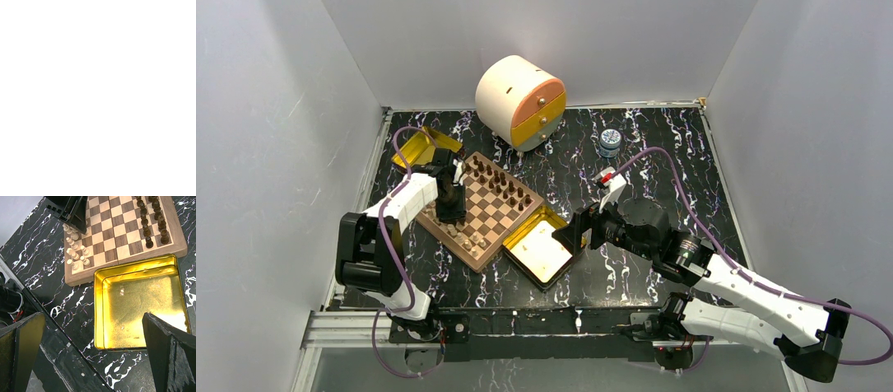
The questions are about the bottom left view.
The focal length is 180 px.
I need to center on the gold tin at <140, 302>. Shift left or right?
Pretty sure it's right.
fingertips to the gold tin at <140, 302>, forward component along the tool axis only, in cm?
The gold tin at <140, 302>: 14.7 cm.
